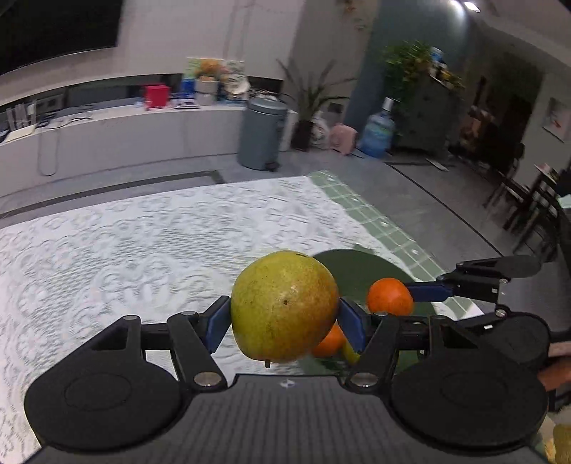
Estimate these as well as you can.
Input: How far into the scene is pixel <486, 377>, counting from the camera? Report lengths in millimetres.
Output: 46 mm.
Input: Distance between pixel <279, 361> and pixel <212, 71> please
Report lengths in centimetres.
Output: 174.5 cm.
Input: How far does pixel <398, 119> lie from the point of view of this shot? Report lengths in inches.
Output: 90.9 in.
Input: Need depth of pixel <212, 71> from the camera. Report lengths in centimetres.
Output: 139.1 cm.
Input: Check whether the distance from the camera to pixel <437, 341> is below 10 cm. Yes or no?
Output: Yes.
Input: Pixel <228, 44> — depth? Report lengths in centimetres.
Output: 136.8 cm.
